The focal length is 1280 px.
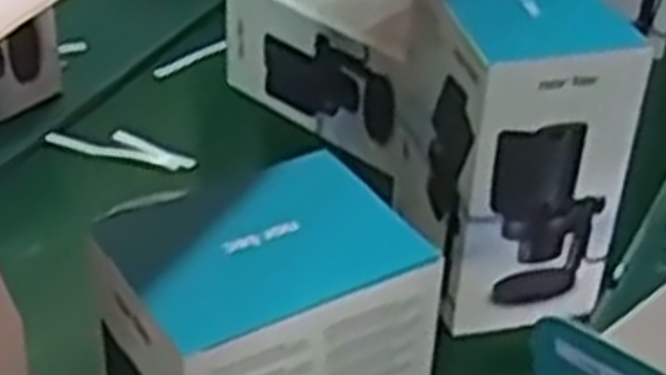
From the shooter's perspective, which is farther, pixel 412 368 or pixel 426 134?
pixel 426 134

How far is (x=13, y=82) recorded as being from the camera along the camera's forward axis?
3.730 feet

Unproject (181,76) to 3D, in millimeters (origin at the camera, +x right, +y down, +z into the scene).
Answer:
(-145, -106, 1227)

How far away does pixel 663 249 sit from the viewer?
1046 millimetres

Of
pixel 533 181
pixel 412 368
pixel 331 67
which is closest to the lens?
pixel 412 368

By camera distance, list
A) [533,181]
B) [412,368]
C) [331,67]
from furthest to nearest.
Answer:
[331,67], [533,181], [412,368]

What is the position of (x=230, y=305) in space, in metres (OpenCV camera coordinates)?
(-0.061, 0.070, 0.755)

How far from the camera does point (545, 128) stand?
2.826 ft

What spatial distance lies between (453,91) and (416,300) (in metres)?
0.266

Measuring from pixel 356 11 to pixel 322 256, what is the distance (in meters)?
0.542

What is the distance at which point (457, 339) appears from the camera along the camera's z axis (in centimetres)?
96.6

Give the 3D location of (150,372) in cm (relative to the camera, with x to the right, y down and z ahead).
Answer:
(-9.1, 9.2, 63.6)

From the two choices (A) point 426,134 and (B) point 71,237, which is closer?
(A) point 426,134

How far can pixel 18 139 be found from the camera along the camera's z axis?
3.748 feet

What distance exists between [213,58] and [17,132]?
19.8 cm

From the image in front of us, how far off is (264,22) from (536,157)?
1.209 ft

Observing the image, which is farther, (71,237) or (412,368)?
(71,237)

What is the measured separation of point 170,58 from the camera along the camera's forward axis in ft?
4.090

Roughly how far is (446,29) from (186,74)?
417 millimetres

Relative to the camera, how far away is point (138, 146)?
3.740ft

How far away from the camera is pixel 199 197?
1238 millimetres

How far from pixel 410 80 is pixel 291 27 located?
183 mm

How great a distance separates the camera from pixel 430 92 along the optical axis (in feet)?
3.069
